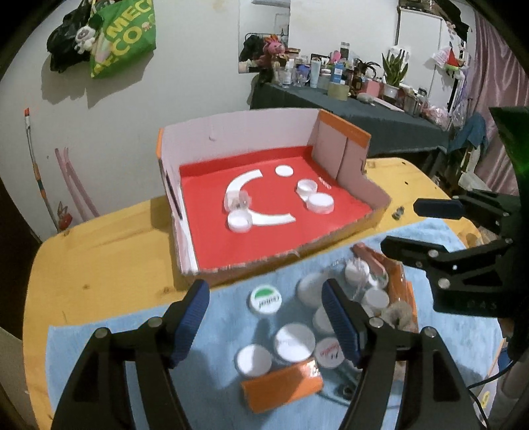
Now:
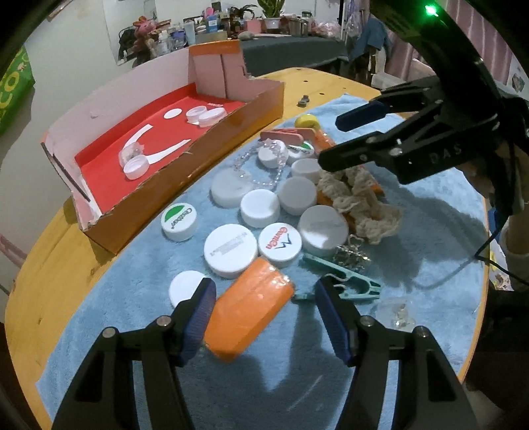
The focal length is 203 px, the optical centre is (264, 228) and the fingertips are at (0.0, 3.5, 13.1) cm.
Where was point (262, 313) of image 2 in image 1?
[292, 390]
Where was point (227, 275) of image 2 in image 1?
[285, 361]
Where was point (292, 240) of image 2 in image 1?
[338, 356]
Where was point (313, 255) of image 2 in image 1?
[346, 371]
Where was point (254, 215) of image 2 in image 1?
[322, 326]
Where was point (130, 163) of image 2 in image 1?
[235, 213]
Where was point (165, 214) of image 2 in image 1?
[256, 291]
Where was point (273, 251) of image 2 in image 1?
[322, 358]
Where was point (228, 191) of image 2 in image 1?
[312, 294]
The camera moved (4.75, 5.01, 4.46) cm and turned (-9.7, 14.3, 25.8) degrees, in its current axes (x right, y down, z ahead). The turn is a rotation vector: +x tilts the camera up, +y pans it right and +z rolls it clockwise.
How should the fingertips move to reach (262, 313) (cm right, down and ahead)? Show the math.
Same point in image 1: (292, 390)
Lens distortion: too large to triangulate
Estimated depth ≈ 11.6 cm
Right of the camera ≈ -0.1 cm
Down from the camera ≈ 5.2 cm
From the fingertips = (right, down, depth) - fingertips = (-0.1, 5.2, 11.6) - (0.0, 3.5, 13.1) = (-0.1, 1.7, -1.5) cm
Is that point where the fingertips would close? maybe
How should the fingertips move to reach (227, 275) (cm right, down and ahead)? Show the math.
Same point in image 1: (285, 361)
Lens distortion: too large to triangulate
Estimated depth ≈ 13.5 cm
Right of the camera ≈ -2.6 cm
Down from the camera ≈ 3.2 cm
From the fingertips = (right, down, depth) - fingertips = (-2.6, 3.2, 13.5) - (0.0, 3.5, 13.1) = (-2.6, -0.3, 0.4) cm
Is that point where the fingertips would close? maybe
